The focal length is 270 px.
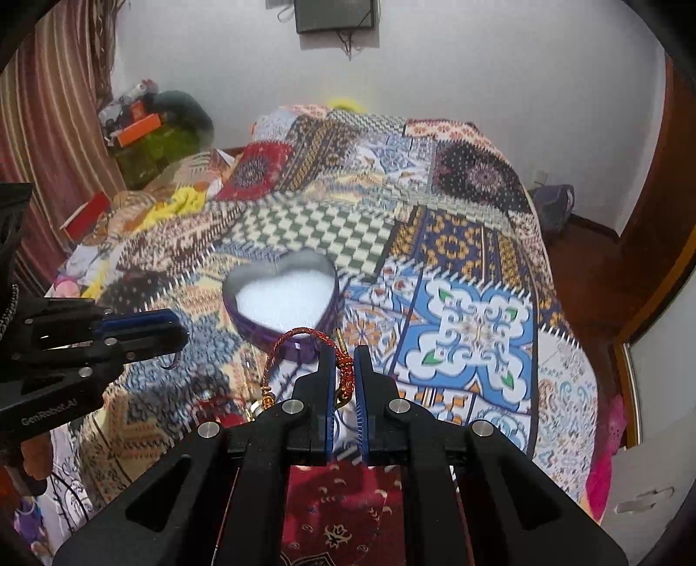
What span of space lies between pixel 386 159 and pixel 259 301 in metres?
0.52

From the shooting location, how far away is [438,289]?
258 mm

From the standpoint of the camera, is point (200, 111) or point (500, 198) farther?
point (200, 111)

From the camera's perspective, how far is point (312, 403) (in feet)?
0.27

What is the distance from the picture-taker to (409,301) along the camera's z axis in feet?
0.81

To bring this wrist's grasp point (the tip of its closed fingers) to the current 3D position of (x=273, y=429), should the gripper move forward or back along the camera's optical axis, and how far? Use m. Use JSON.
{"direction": "back", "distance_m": 0.061}

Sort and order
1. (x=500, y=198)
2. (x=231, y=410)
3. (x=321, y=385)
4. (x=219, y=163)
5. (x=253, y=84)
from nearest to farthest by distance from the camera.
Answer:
(x=321, y=385), (x=231, y=410), (x=500, y=198), (x=219, y=163), (x=253, y=84)

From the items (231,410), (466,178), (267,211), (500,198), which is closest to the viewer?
(231,410)

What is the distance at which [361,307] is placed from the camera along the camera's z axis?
24.6 cm

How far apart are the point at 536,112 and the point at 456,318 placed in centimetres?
153.1

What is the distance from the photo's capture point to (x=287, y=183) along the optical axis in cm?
58.5

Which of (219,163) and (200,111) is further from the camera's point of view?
(200,111)

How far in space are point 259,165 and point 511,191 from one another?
0.62m

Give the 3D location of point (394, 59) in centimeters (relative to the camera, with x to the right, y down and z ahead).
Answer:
(27.7, -114.8, 96.7)

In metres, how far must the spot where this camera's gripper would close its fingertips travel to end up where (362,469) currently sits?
0.07

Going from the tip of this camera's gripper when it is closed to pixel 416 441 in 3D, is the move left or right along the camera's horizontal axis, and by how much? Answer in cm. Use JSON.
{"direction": "right", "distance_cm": 2.0}

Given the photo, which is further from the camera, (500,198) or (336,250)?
(500,198)

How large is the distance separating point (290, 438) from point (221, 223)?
13.82 inches

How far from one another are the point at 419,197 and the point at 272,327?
16.14 inches

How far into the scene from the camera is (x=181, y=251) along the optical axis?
1.055 ft

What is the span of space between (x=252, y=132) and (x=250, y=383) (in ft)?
2.41

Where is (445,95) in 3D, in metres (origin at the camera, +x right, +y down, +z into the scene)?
(0.550, -0.998, 1.049)

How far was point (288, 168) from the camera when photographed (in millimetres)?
602

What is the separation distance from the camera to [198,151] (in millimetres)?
1540

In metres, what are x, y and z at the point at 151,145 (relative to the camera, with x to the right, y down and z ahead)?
(-1.099, -0.836, 1.117)

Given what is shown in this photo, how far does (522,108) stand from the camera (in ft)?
3.08

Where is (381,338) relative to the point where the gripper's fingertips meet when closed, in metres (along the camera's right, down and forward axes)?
(0.034, 0.005, 0.091)
